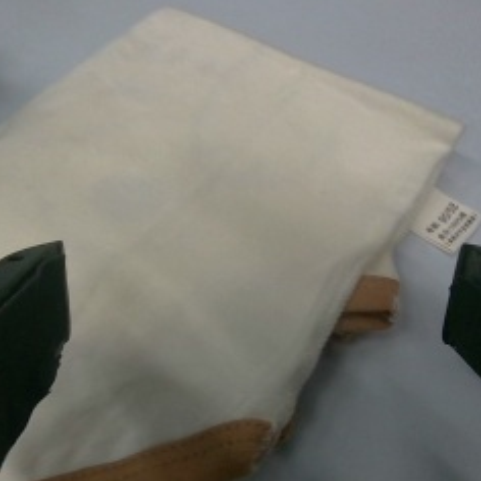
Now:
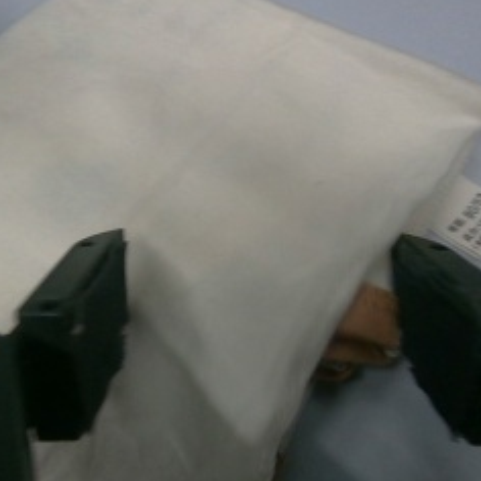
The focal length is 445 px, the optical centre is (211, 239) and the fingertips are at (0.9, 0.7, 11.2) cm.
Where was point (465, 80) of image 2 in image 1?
[436, 114]
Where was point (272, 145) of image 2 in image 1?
[285, 164]
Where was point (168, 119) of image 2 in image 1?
[201, 143]
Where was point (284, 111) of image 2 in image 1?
[294, 137]
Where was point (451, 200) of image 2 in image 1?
[428, 208]
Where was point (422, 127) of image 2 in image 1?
[403, 151]
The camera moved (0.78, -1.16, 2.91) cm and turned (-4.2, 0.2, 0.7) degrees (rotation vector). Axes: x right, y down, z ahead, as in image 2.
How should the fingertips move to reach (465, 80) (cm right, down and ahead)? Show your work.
Same point in image 1: (436, 114)
Lens distortion: small
Corrected for the turn = (436, 114) rotated by (4.2, -0.2, -0.7) degrees = (438, 75)
Shift in x = 438 - 465 = -27 px
Pixels from centre = 438 - 211 = 227 px
Depth = (focal length * move right - pixels from centre * move ahead) / shift = (445 * 0.78 - 227 * 2.91) / (-27) = (347.1 - 660.57) / (-27) = -313.47 / (-27) = 11.6 cm
Right of the camera = (x - centre x) * depth / focal length = (465 - 211) * 11.6 / 445 = 6.6 cm
Down from the camera = (y - centre y) * depth / focal length = (80 - 239) * 11.6 / 445 = -4.1 cm
From the fingertips = (right, down, depth) - fingertips = (6.6, -4.1, 11.6) - (0.9, 0.7, 11.2) = (5.7, -4.8, 0.4) cm
Between the fingers? no
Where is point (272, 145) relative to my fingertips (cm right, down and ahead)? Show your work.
Same point in image 1: (285, 164)
Lens distortion: small
Corrected for the turn = (285, 164) rotated by (4.2, -0.2, -0.7) degrees = (283, 129)
Shift in y = 129 - 145 = -16 px
Pixels from centre = 129 - 239 = -110 px
Depth = (focal length * move down - pixels from centre * move ahead) / shift = (445 * (-1.16) - (-110) * 2.91) / (-16) = (-516.2 - (-320.1)) / (-16) = -196.1 / (-16) = 12.3 cm
Right of the camera = (x - centre x) * depth / focal length = (272 - 211) * 12.3 / 445 = 1.7 cm
Down from the camera = (y - centre y) * depth / focal length = (145 - 239) * 12.3 / 445 = -2.6 cm
From the fingertips = (right, down, depth) - fingertips = (1.7, -2.6, 12.3) - (0.9, 0.7, 11.2) = (0.8, -3.3, 1.1) cm
Between the fingers? no
